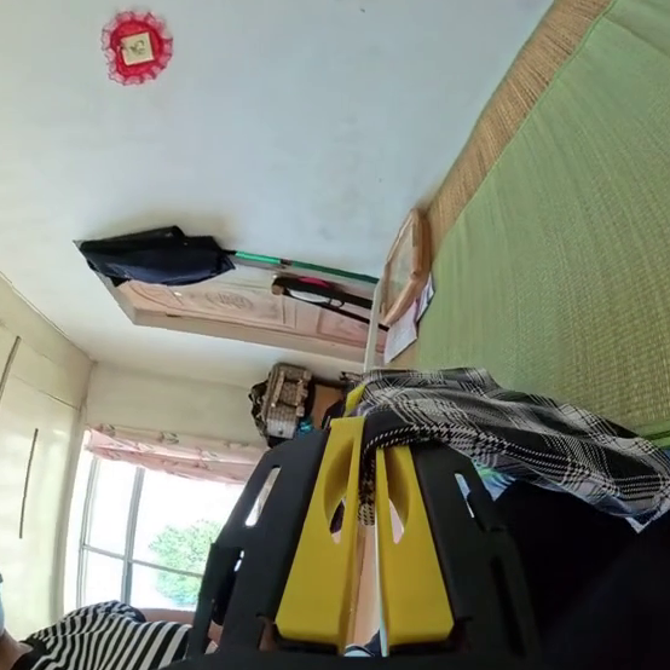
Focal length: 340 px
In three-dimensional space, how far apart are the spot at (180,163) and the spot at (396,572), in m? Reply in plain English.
The spot at (180,163) and the spot at (396,572) are 1.51 meters apart.
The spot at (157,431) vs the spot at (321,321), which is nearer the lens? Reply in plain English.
Of the spot at (157,431) and the spot at (321,321), the lower depth value goes to the spot at (321,321).
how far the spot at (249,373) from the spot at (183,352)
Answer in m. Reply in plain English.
From the spot at (249,373) to the spot at (183,352) it is 0.61 meters.
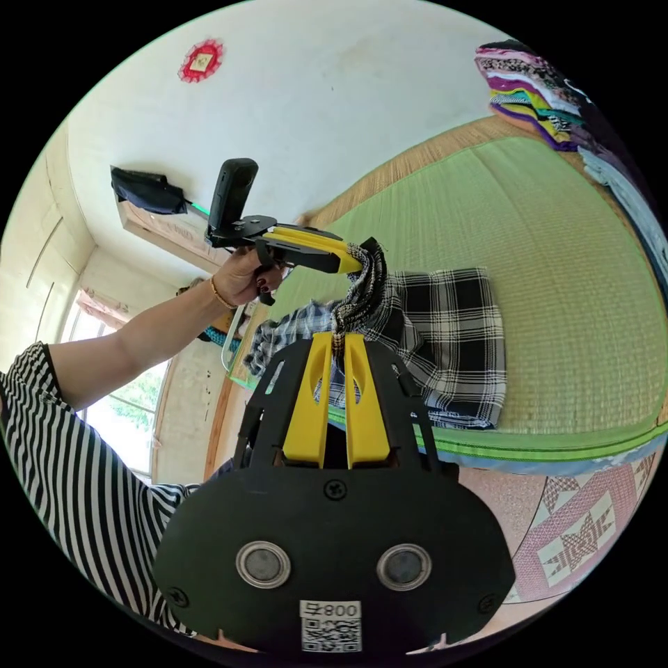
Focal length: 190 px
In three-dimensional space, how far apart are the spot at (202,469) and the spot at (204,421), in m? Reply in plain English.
The spot at (202,469) and the spot at (204,421) are 0.84 meters apart.
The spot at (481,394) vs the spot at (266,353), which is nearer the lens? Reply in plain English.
Of the spot at (481,394) and the spot at (266,353), the lower depth value goes to the spot at (481,394).
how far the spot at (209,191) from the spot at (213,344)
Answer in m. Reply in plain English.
From the spot at (209,191) to the spot at (213,344) it is 2.32 meters.
